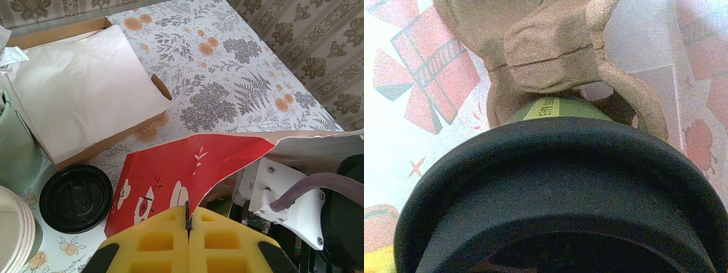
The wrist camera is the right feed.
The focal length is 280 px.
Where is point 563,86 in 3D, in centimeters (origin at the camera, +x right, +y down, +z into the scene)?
(0.8, -2.4, 13.3)

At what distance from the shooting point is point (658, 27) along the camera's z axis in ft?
0.558

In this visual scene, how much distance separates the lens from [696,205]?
0.198ft

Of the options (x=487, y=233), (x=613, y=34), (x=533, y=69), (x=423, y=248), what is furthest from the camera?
(x=613, y=34)

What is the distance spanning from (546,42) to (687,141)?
4.87 inches

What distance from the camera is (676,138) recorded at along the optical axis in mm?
186

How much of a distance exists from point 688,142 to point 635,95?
0.084m

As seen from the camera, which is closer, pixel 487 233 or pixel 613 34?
pixel 487 233

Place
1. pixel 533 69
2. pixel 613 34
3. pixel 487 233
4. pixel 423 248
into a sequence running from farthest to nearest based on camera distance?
1. pixel 613 34
2. pixel 533 69
3. pixel 423 248
4. pixel 487 233

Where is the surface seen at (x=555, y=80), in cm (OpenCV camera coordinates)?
(0.5, -2.6, 13.2)

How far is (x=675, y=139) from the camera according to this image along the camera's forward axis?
18.6 centimetres

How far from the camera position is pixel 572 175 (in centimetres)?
5.3

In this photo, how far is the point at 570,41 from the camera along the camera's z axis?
0.122 m

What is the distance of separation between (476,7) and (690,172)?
0.441ft

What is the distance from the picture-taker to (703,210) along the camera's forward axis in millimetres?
60

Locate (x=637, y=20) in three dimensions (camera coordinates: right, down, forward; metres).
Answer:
(0.057, -0.072, 0.170)

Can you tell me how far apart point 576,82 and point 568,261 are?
0.292 ft

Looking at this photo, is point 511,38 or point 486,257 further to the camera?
point 511,38

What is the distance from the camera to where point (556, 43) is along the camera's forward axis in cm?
12.3

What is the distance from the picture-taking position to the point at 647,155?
2.18 inches

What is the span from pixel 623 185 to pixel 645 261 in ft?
0.093

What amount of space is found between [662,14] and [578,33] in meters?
0.081
